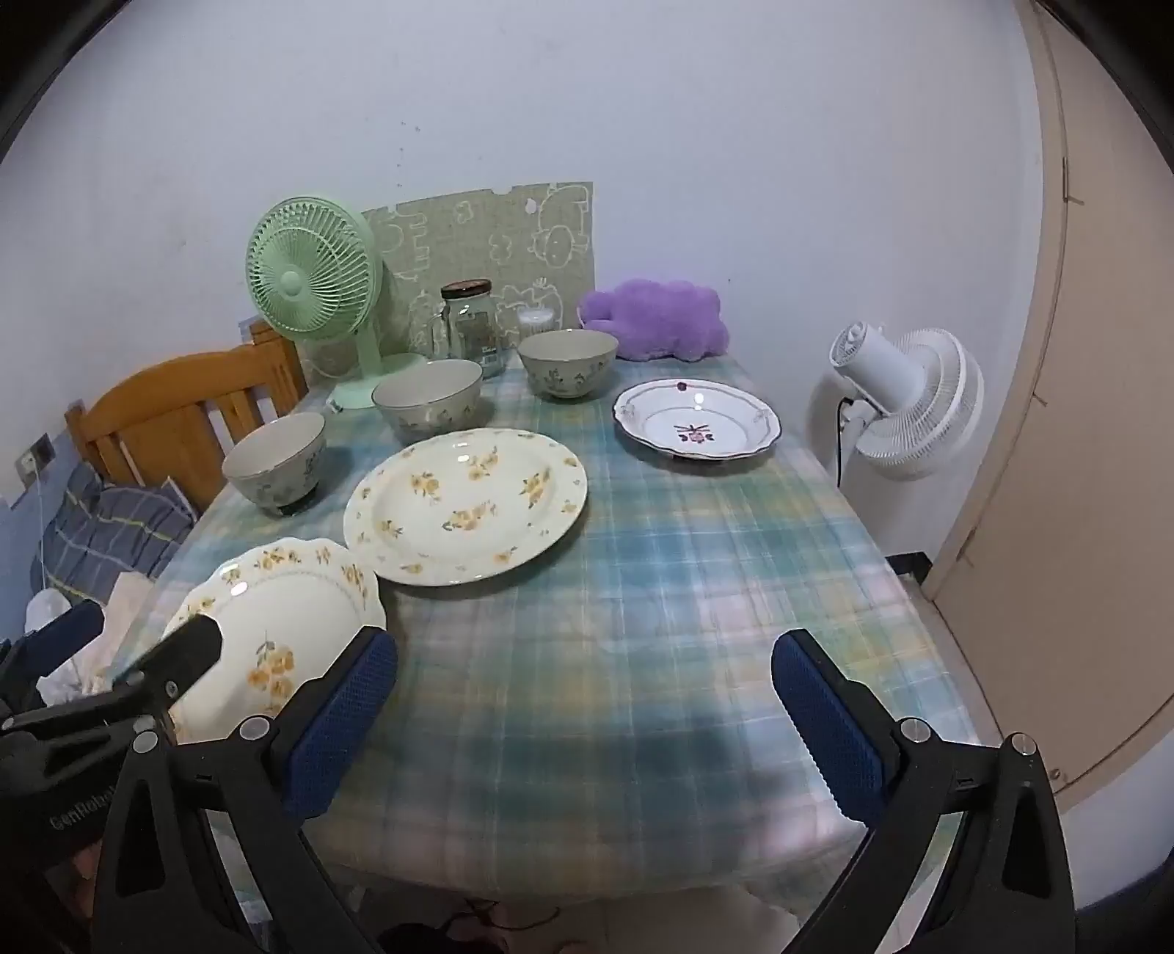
Suppose the image is mirrored across its horizontal midline. Is the white fan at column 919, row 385 then left or right of centre? Right
If someone blew on the white fan from the side facing the middle of the photo, which way would it drift in the image, right or left? Right
